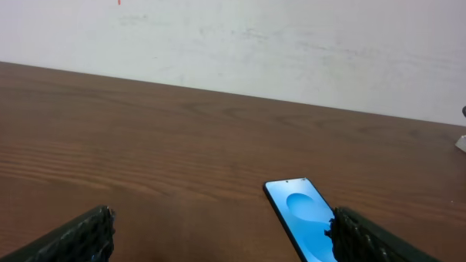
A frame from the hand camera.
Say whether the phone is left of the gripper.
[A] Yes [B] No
[B] No

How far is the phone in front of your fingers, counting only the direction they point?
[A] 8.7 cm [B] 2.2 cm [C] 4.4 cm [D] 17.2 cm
[D] 17.2 cm

